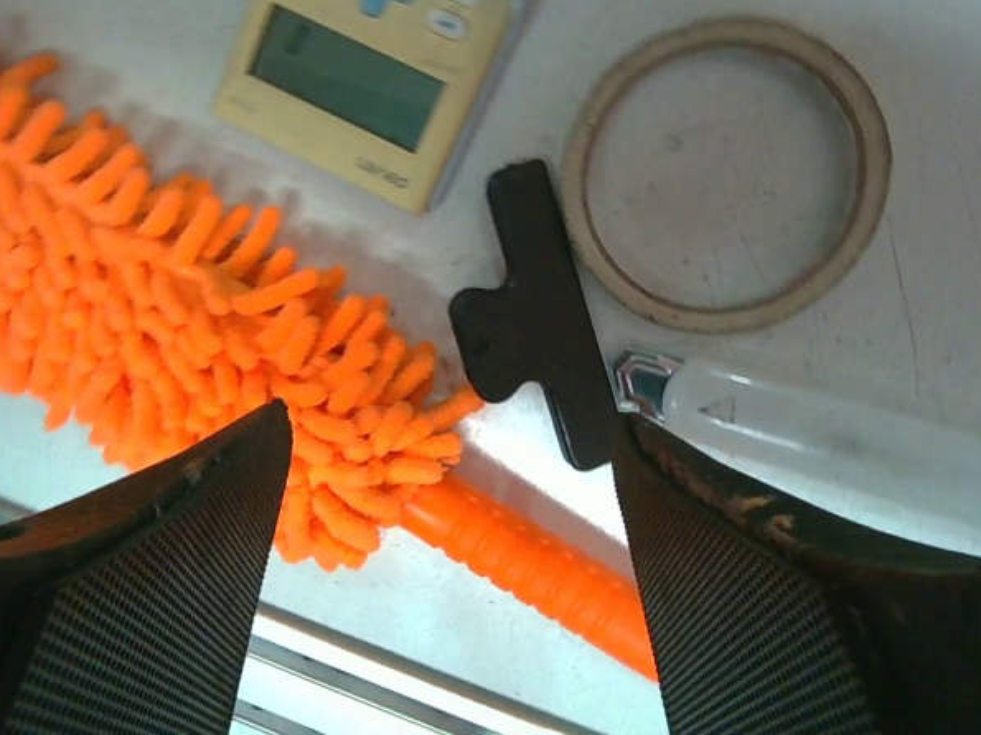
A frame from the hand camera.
The calculator sits on which side of the fingers, left or right? Left
How far does the calculator lie from the point of view of this shot? Roughly is fine. 8 in
